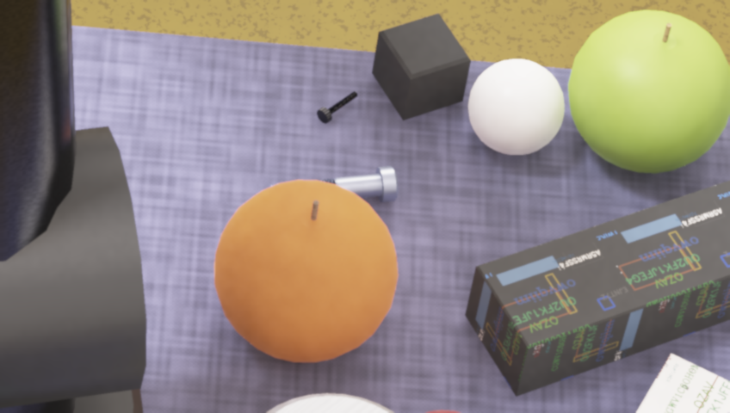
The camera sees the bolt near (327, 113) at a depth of 1.3 meters.
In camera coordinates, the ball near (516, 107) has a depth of 1.2 meters.
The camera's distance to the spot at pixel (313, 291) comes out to 1.1 meters.
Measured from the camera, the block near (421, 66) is 1.3 meters away.
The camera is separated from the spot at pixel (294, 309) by 1.1 meters.
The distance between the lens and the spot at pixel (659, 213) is 1.2 meters.
